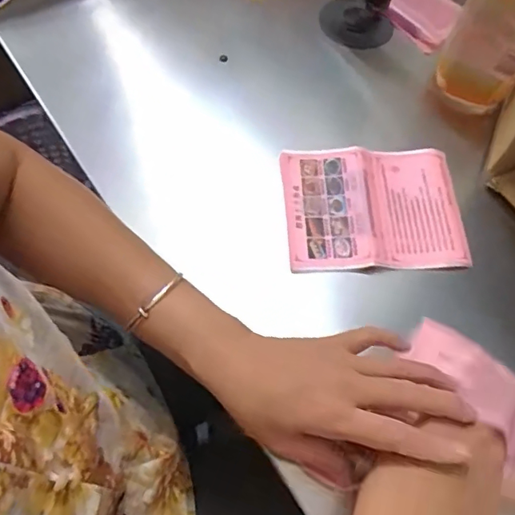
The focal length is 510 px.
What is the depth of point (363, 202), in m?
0.45
